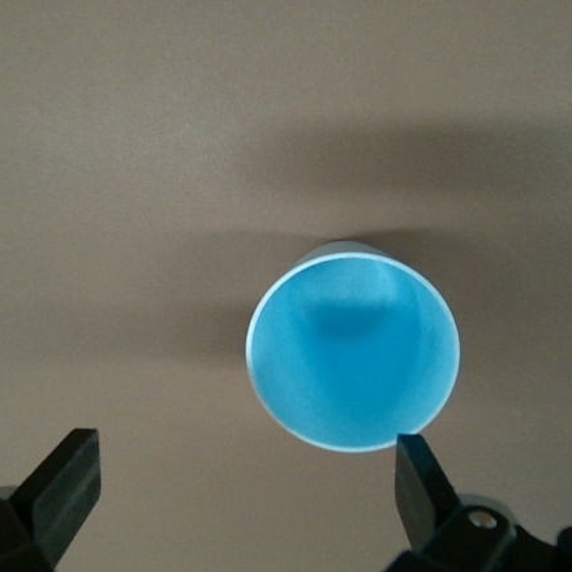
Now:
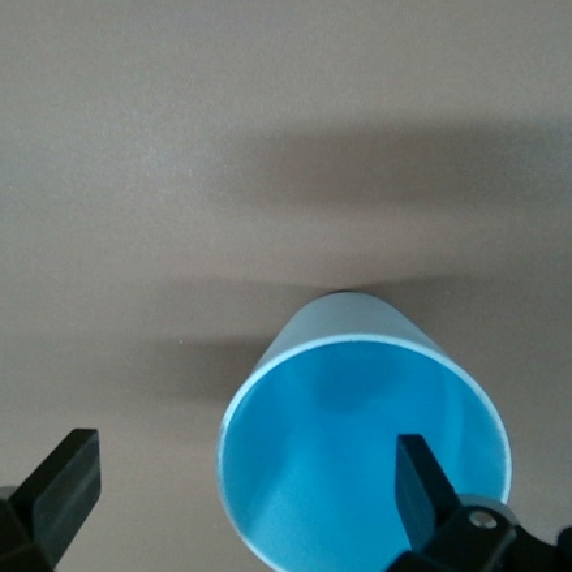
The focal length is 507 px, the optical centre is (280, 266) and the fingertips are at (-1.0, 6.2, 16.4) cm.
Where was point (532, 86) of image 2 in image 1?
[515, 91]
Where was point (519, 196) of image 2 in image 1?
[500, 181]
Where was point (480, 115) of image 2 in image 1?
[470, 114]
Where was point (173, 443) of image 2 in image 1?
[197, 372]
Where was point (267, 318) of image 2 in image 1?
[278, 264]
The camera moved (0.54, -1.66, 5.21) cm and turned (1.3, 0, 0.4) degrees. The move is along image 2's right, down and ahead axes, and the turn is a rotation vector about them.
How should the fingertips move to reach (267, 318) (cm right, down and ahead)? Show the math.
Same point in image 1: (278, 264)
Lens distortion: small
Without the rotation = (278, 264) rotated by (-1.3, 0, -0.4) degrees = (278, 276)
Parallax in y = 276 - 318 = -42 px
Pixels from centre = 276 - 266 = 10 px
Depth = (focal length × move down - pixels from centre × move ahead) / parallax = (507 × (-1.66) - 10 × 5.21) / (-42) = (-841.62 - 52.1) / (-42) = -893.72 / (-42) = 21.3 cm
Right of the camera = (x - centre x) × depth / focal length = (267 - 280) × 21.3 / 507 = -0.5 cm
Down from the camera = (y - centre y) × depth / focal length = (318 - 266) × 21.3 / 507 = 2.2 cm
Offset = (right, down, depth) - fingertips = (-0.5, 2.2, 21.3) - (-1.0, 6.2, 16.4) = (0.5, -4.0, 4.9) cm
Between the fingers? no
